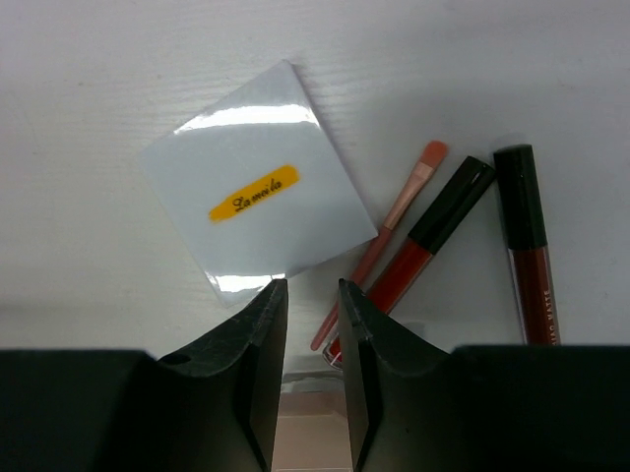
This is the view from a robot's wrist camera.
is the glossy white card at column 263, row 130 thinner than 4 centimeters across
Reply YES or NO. NO
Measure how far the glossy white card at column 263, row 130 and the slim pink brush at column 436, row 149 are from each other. ~67 millimeters
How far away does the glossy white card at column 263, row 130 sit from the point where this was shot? ~151 millimeters
